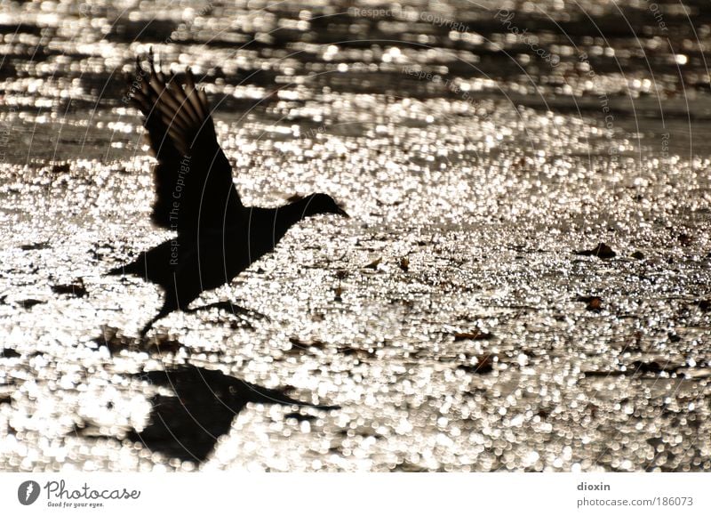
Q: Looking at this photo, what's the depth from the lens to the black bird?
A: ~1.28 m.
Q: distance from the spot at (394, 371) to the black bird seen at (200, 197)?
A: ~0.32 m.
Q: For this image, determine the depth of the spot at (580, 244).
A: ~1.35 m.
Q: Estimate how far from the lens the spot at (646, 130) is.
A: ~1.38 m.
